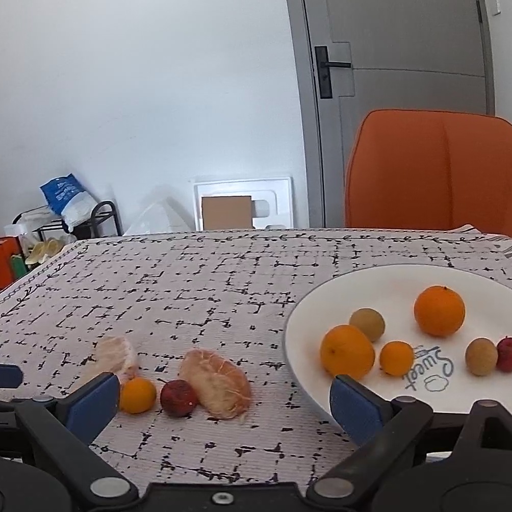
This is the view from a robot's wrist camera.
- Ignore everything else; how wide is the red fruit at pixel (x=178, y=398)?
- 26mm
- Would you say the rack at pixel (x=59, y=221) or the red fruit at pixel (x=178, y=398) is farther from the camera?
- The rack
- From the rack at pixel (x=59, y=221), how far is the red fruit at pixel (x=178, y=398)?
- 1918mm
